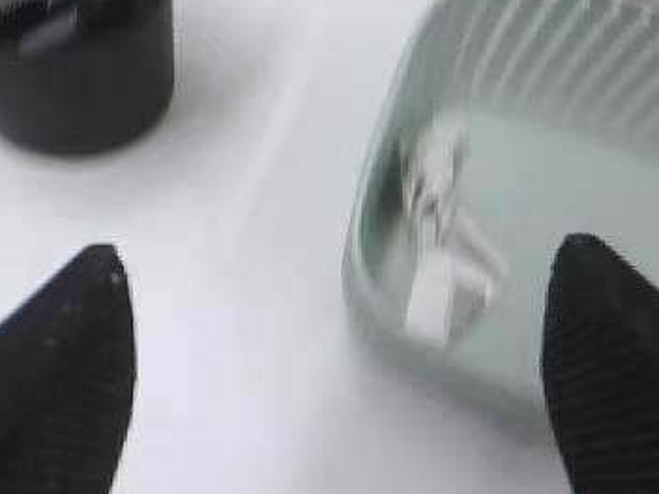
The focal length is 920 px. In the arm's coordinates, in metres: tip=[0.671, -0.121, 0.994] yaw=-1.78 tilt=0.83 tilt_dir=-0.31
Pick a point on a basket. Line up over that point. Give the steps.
Basket: pixel (652, 83)
Where the gripper would land: (269, 435)
Gap right in the image ~ 0.144 m
Gap up in the image ~ 0.125 m
Image right, in the arm's axes = (cos(yaw), sin(yaw)) = (cos(-1.78), sin(-1.78)) = (-0.208, -0.978)
Image up, in the arm's axes = (-sin(yaw), cos(yaw)) = (0.978, -0.208)
Move = gap right * image right + gap up * image up = 0.144 * (-0.208, -0.978) + 0.125 * (0.978, -0.208) = (0.092, -0.167) m
Goal = tip + move = (0.671, -0.121) + (0.092, -0.167) = (0.763, -0.288) m
Length of the move = sqrt(0.092**2 + (-0.167)**2) = 0.191 m
Lined up already (within 0.02 m)? 0.191 >= 0.02, so no
